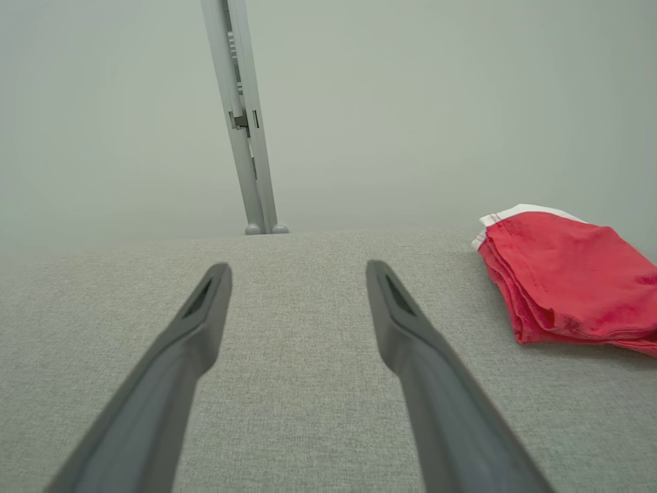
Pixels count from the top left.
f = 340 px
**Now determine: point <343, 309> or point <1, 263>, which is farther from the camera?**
Point <1, 263>

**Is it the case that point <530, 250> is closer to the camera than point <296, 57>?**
Yes

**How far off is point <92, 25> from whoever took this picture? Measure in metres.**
0.603 metres

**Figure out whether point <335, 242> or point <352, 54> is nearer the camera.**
Point <335, 242>

